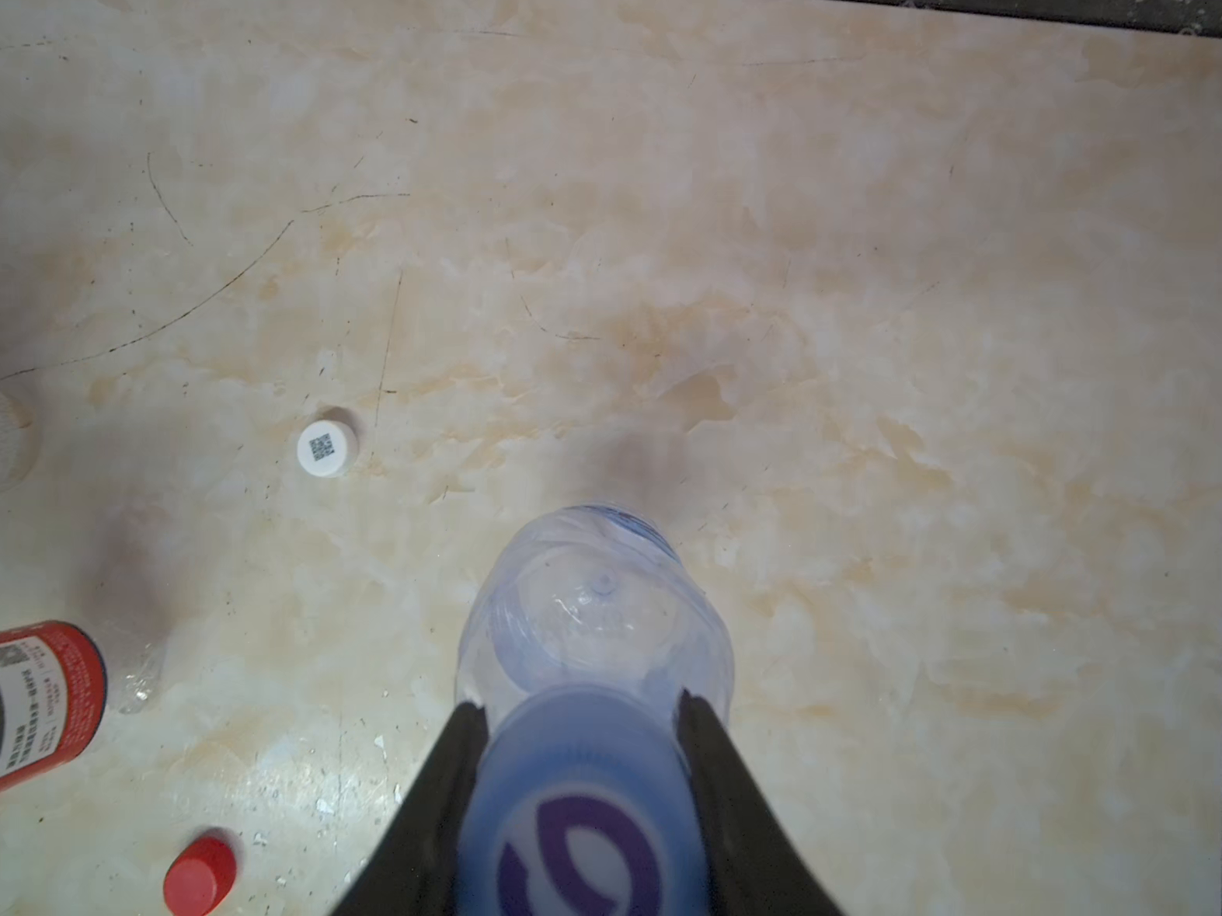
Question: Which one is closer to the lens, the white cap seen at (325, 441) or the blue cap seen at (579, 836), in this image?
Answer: the blue cap

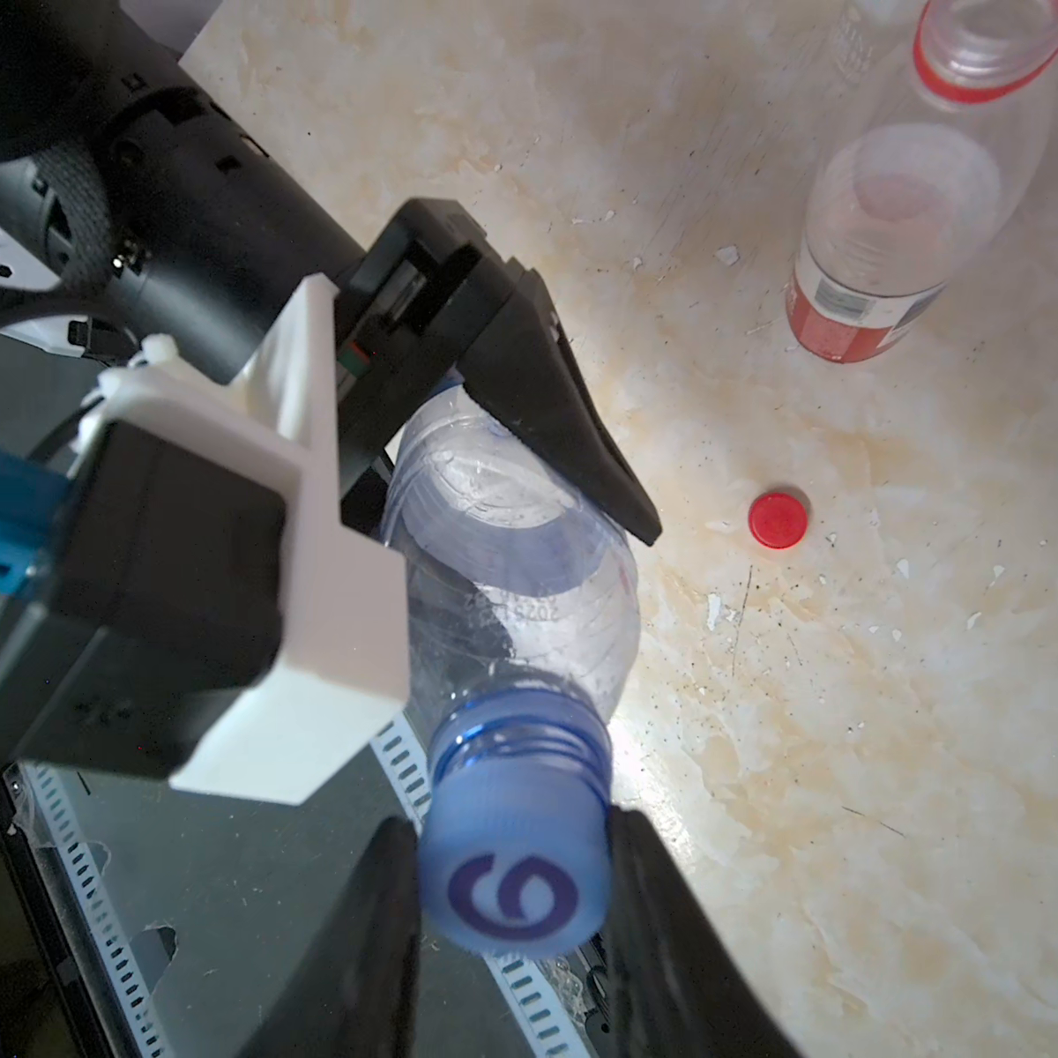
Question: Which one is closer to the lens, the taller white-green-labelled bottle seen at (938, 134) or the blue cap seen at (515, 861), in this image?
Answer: the blue cap

